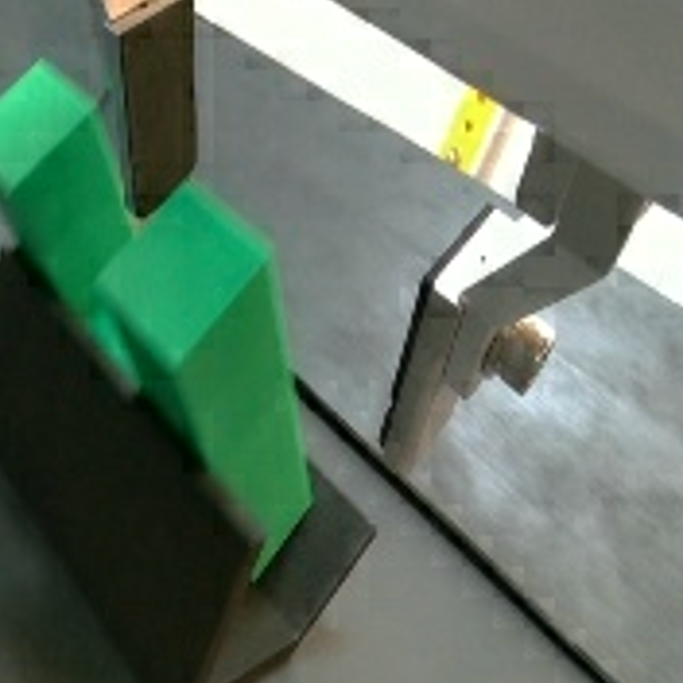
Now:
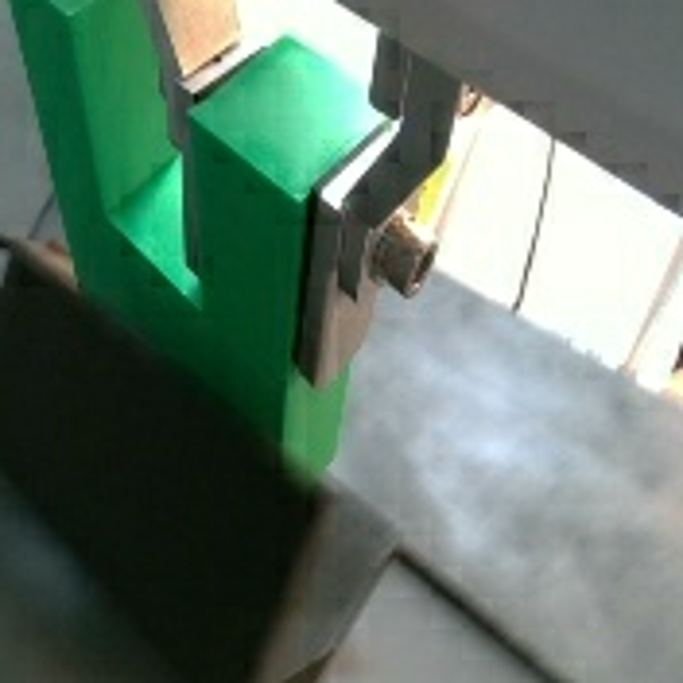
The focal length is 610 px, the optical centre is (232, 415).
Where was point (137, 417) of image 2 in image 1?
[105, 438]
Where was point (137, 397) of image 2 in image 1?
[105, 420]
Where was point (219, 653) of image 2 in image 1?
[169, 662]
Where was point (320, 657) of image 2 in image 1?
[283, 648]
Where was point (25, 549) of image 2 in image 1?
[11, 549]
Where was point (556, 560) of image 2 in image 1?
[578, 520]
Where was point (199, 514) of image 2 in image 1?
[154, 537]
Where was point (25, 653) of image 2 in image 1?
out of view
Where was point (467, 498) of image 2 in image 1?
[491, 449]
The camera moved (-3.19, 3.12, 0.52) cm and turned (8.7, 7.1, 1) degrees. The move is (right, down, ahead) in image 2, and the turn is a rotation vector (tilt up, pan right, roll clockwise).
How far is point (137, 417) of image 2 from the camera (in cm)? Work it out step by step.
Match in image 1: (105, 438)
Lens distortion: small
Without the rotation = (105, 438) rotated by (-8.7, -7.1, -1) degrees = (22, 538)
Shift in y = 538 - 417 = 121 px
Pixels from centre = 538 - 415 = 123 px
Depth = (focal length * move down - pixels from centre * move ahead) / shift = (610 * 3.12 - 123 * 0.52) / 121 = (1903.2 - 63.96) / 121 = 1839.24 / 121 = 15.2 cm
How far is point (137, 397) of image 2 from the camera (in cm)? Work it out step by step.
Match in image 1: (105, 420)
Lens distortion: small
Without the rotation = (105, 420) rotated by (-8.7, -7.1, -1) degrees = (22, 518)
Shift in y = 518 - 397 = 121 px
Pixels from centre = 518 - 415 = 103 px
Depth = (focal length * move down - pixels from centre * move ahead) / shift = (610 * 3.12 - 103 * 0.52) / 121 = (1903.2 - 53.56) / 121 = 1849.64 / 121 = 15.3 cm
